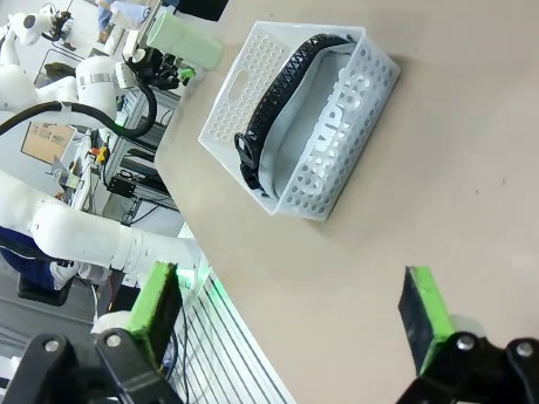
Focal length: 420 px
Question: Before I go further, how long is the green cup at pixel <176, 38> in centimeters? Digits only.
Answer: 17.2

Question: Tell me the distance from the camera to the green cup at pixel <176, 38>. In centimeters, please. Digits only.
Answer: 89.2

Question: The green cup at pixel <176, 38> less wide than 3.3 centimeters? Return a boolean.
Answer: False

